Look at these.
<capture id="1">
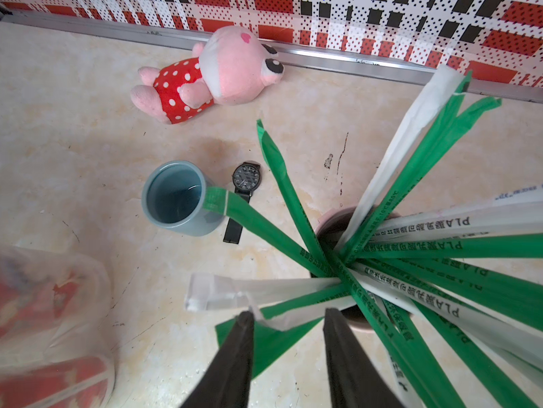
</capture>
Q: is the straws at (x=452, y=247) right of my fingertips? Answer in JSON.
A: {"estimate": true}
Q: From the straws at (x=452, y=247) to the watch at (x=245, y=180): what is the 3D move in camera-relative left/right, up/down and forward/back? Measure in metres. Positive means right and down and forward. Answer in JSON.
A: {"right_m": -0.16, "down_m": -0.05, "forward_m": 0.18}
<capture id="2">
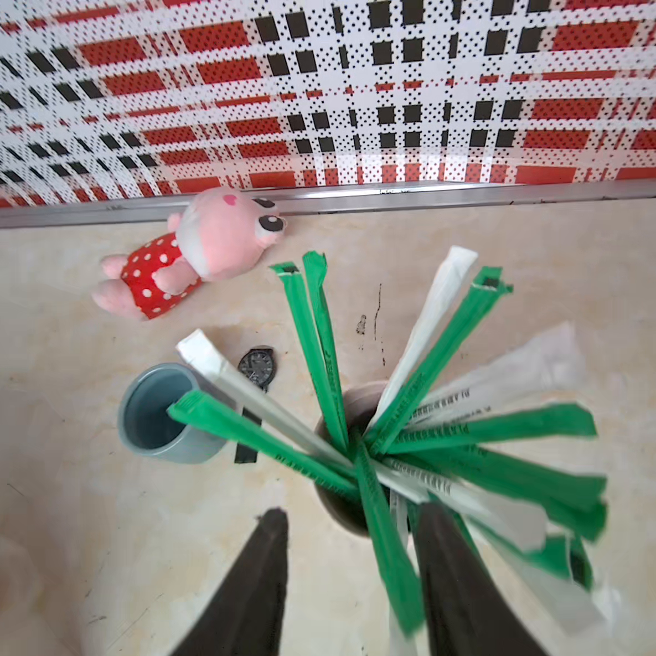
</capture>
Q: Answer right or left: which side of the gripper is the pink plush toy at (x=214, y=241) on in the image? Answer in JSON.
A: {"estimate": "left"}
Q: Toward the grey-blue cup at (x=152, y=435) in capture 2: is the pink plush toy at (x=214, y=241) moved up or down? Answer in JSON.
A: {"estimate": "down"}
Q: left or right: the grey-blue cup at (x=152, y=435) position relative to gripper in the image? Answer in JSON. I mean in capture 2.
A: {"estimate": "left"}
